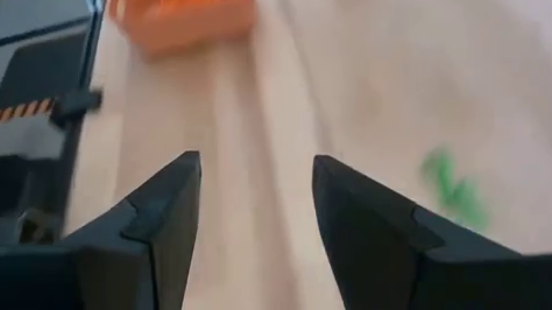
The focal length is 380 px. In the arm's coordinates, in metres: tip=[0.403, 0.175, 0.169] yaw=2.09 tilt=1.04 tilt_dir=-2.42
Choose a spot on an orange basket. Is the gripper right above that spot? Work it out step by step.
Orange basket: pixel (188, 8)
Going straight down, the gripper lands at: (330, 286)
Gap right in the picture ≈ -0.086 m
Gap up in the picture ≈ 0.235 m
Picture right, in the arm's axes = (cos(yaw), sin(yaw)) = (cos(2.09), sin(2.09)) = (-0.496, 0.868)
Picture up, in the arm's axes = (-sin(yaw), cos(yaw)) = (-0.868, -0.496)
Move = gap right * picture right + gap up * picture up = -0.086 * (-0.496, 0.868) + 0.235 * (-0.868, -0.496) = (-0.161, -0.191) m
Target = tip + move = (0.403, 0.175) + (-0.161, -0.191) = (0.242, -0.016) m
Distance to move = sqrt((-0.161)^2 + (-0.191)^2) = 0.250 m
Lined up (within 0.02 m)? 0.250 >= 0.02, so no
